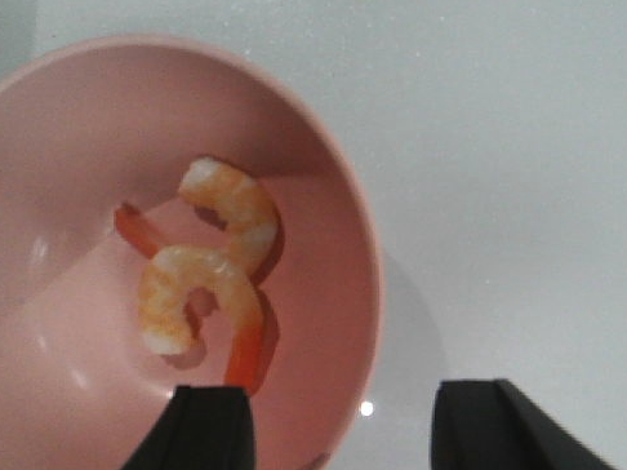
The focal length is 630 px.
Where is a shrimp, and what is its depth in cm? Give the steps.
Location: (214, 185)
Endpoints: (190, 167), (271, 247)
Size in pixels = sqrt((271 - 190)^2 + (247 - 167)^2) = 114 px
Actual size: about 3.6 cm
Depth = focal length * actual size / size in pixels = 630 * 3.6 / 114 = 19.9 cm
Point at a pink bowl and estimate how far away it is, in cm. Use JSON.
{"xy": [43, 388], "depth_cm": 20.2}
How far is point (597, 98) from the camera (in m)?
0.211
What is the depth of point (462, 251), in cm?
21.6
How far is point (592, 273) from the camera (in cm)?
21.1
